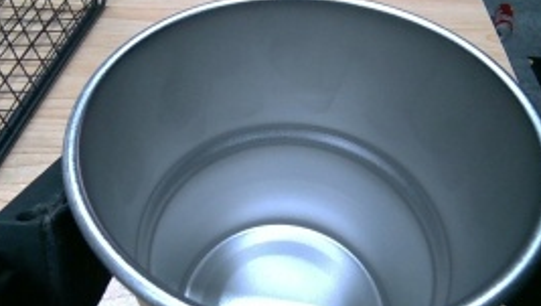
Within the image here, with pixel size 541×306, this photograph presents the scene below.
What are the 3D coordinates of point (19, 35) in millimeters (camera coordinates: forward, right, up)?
(234, -137, 64)

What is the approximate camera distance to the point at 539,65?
1.174 metres

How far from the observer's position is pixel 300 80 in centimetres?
9.6

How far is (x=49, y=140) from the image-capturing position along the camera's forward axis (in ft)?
0.601

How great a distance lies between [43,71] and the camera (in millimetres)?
214

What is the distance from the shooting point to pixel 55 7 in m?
0.254

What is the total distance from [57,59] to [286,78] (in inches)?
6.49

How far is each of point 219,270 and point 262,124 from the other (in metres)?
0.037

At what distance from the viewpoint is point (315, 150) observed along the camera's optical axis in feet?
0.339

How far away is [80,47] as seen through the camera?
0.229 metres

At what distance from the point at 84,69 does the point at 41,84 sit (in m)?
0.021

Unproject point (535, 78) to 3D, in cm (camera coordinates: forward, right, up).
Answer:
(116.6, 69.2, 19.6)

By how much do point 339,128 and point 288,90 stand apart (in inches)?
0.57

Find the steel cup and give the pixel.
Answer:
(311, 179)

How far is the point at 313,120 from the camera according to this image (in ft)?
0.330
